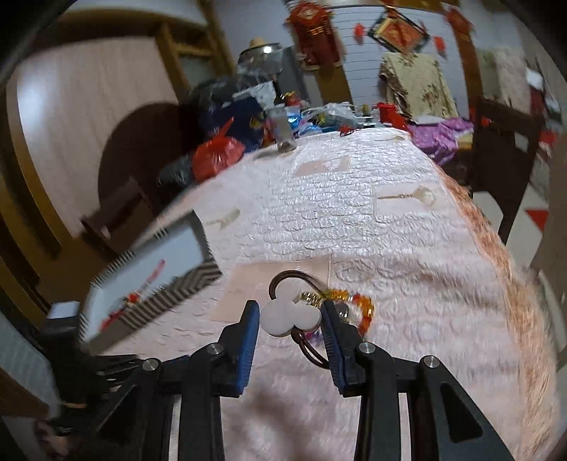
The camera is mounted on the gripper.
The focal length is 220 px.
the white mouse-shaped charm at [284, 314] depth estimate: 11.9 cm
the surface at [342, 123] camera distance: 77.4 cm
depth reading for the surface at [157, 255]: 42.8 cm
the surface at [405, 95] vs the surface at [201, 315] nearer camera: the surface at [201, 315]
